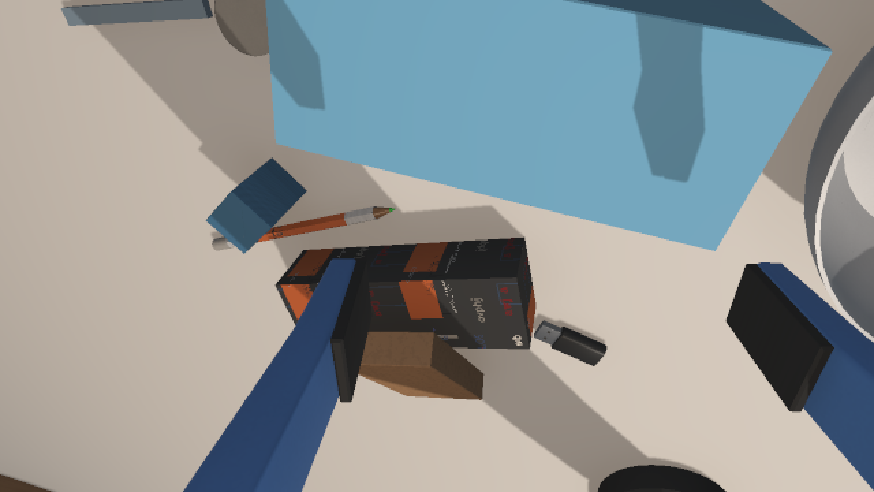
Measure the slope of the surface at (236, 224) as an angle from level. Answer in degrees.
0
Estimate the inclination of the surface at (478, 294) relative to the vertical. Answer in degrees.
90
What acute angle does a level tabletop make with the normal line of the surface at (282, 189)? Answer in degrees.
0
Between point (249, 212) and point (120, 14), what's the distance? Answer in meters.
0.115
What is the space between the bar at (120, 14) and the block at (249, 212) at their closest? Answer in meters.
0.073
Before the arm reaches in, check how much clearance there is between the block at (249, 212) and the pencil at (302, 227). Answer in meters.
0.004
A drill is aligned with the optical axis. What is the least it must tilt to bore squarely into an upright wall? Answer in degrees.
52
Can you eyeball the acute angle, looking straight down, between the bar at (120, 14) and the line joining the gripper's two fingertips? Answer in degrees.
4
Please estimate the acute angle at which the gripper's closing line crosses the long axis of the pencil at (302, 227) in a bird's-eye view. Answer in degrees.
19
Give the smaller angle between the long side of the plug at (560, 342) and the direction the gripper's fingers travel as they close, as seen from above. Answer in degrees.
20
